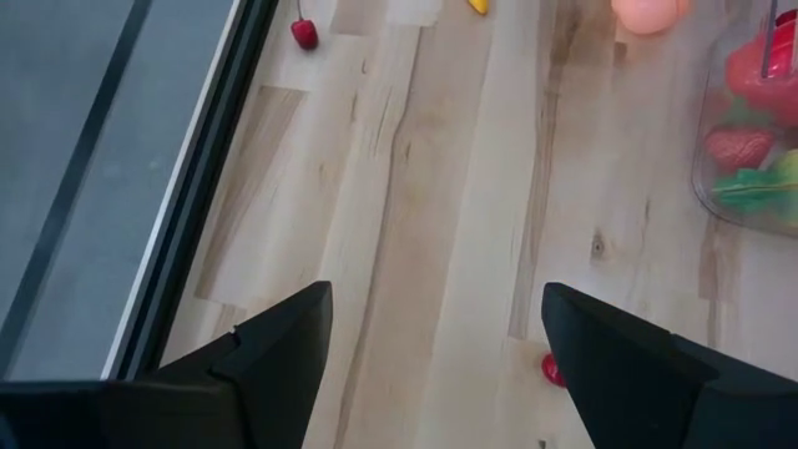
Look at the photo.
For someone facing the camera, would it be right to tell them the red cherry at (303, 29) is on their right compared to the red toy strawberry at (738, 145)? yes
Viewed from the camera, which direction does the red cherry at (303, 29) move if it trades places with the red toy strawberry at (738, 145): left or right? right
